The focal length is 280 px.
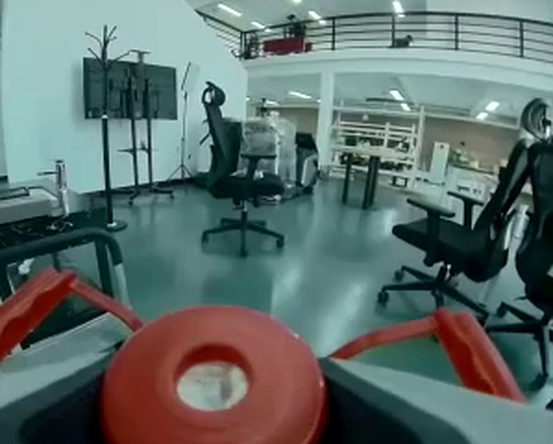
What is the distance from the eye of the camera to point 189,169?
3.961m

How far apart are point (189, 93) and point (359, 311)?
3.535m

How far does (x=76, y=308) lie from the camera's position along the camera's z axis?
3.586 feet

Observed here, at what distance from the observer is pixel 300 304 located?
1538 mm

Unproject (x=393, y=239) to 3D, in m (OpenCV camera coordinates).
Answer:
(1.125, 0.167, 2.693)

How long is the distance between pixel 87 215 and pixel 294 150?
10.159ft

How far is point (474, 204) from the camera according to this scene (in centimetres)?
160.3

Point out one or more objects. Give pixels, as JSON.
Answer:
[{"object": "red cap", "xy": [217, 407]}]

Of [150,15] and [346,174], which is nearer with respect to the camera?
[150,15]

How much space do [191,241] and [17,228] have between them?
57.56 inches

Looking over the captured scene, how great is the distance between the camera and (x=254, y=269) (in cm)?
185.9

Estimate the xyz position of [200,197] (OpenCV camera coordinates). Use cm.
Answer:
(-97.1, -32.5, 350.9)

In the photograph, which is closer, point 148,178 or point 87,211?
point 87,211

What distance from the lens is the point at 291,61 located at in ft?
18.497

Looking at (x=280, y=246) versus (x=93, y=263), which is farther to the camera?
(x=280, y=246)

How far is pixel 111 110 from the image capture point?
2673 millimetres

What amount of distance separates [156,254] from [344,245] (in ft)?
5.108

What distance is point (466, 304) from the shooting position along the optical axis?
58.58 inches
